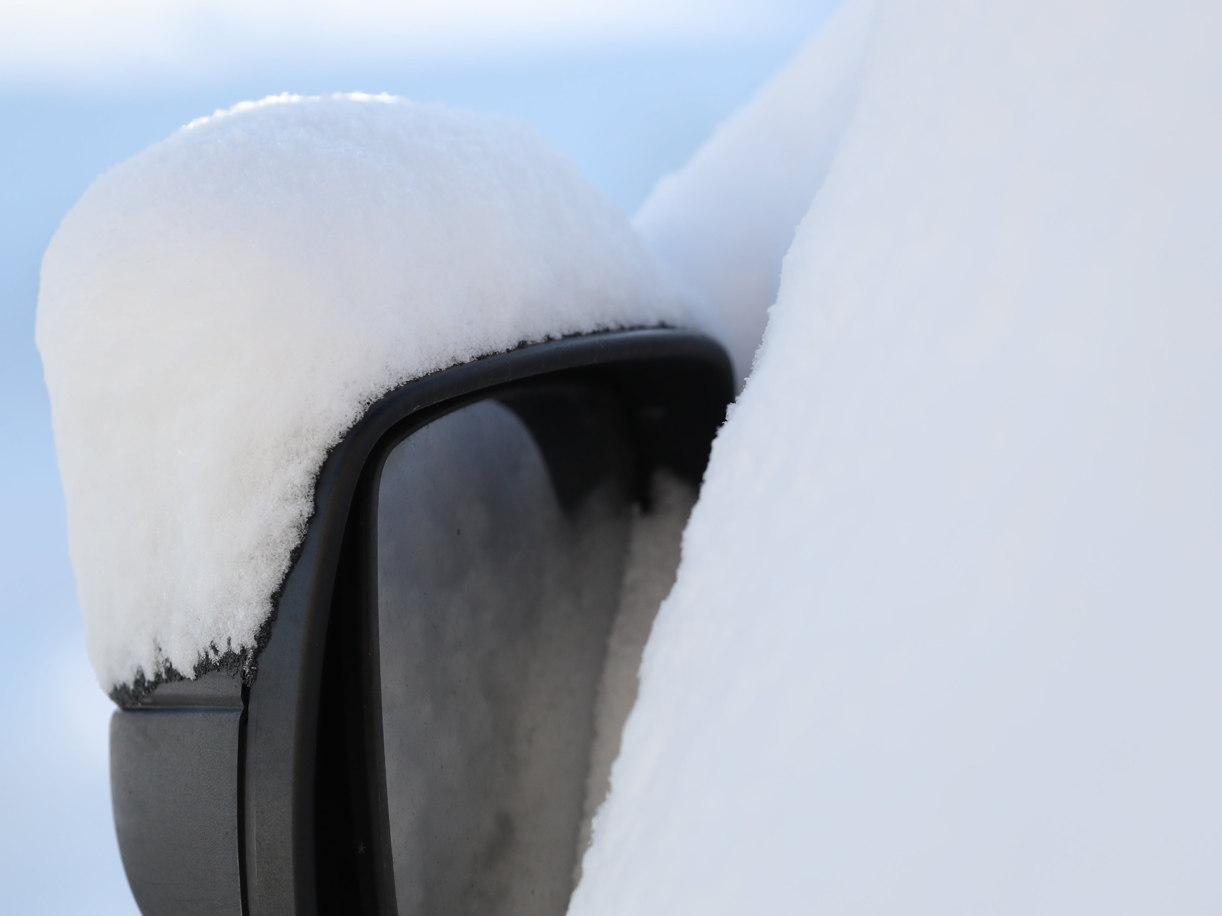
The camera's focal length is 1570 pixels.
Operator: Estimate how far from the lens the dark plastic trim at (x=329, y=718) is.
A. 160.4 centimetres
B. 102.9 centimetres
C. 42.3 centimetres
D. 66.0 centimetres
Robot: C
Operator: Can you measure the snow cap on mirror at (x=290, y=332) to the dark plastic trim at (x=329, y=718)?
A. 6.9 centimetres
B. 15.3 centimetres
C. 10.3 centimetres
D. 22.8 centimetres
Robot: C
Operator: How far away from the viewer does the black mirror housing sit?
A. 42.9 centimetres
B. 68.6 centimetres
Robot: A
